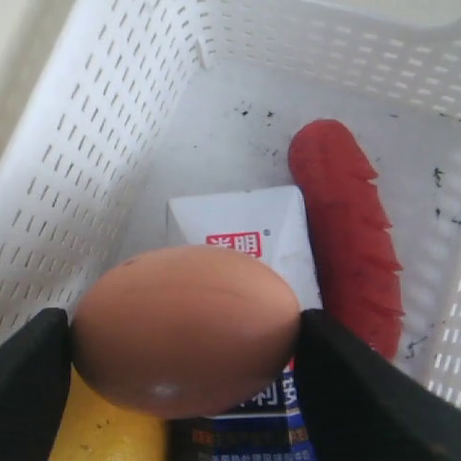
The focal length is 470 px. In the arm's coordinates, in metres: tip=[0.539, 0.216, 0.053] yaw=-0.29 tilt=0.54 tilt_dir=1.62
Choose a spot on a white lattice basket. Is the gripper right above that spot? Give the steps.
White lattice basket: at (161, 100)
Going straight down, the gripper lands at: (186, 344)
Error right in the image ≈ -0.022 m
Error up in the image ≈ 0.090 m
Image right, in the arm's axes = (cos(yaw), sin(yaw)) = (cos(-0.29), sin(-0.29)) = (0.958, -0.286)
Image up, in the arm's axes = (-sin(yaw), cos(yaw)) = (0.286, 0.958)
Move = error right × image right + error up × image up = -0.022 × (0.958, -0.286) + 0.090 × (0.286, 0.958) = (0.005, 0.093) m
Target = tip + move = (0.539, 0.216) + (0.005, 0.093) = (0.544, 0.309) m
Length of the move = √(0.005² + 0.093²) = 0.093 m
Lined up (within 0.02 m)? 0.093 ≥ 0.02, so no
